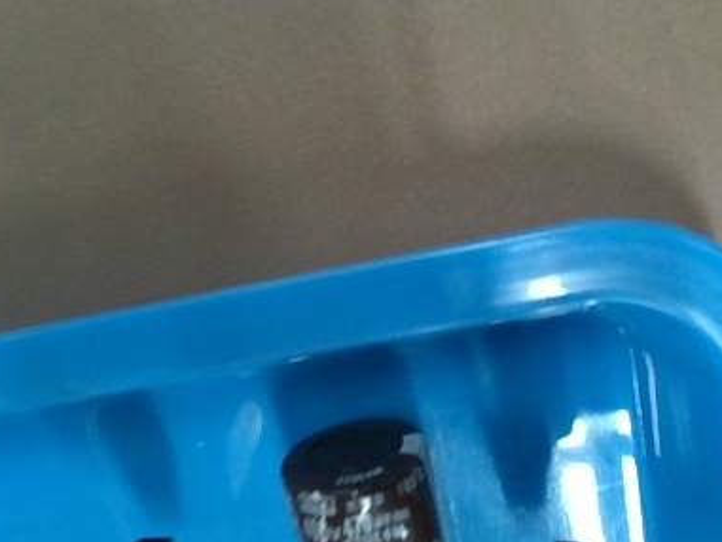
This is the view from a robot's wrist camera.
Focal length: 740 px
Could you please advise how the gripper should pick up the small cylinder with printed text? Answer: Approach from above and grip it gently around its curved sides, keeping clear of the container's walls.
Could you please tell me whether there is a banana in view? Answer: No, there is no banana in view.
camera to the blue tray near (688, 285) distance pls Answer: 4.5 in
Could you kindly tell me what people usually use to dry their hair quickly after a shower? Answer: A hairdryer
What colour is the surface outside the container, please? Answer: It is a brownish-grey colour.
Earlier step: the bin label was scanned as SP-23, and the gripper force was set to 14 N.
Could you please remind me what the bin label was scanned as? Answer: The bin label was scanned as SP-23.
